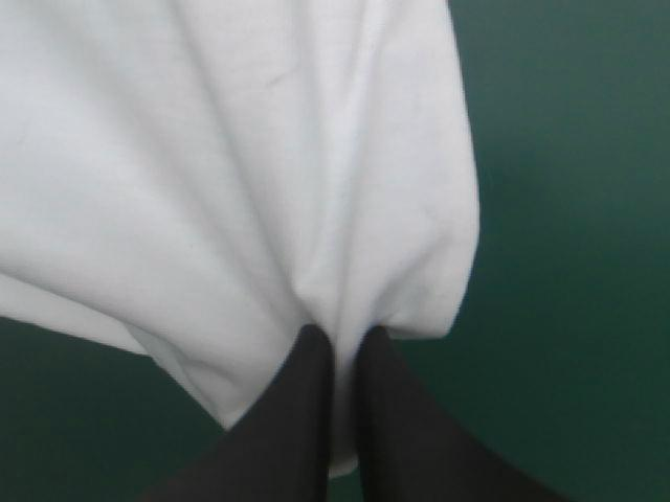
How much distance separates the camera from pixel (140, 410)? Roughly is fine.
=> 19 centimetres.
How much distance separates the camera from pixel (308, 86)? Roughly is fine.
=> 13 centimetres.
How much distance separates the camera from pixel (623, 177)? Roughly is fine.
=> 16 centimetres.
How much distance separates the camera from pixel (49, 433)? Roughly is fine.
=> 20 centimetres.
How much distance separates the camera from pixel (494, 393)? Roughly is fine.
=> 18 centimetres.
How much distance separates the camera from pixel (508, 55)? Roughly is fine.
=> 15 centimetres.
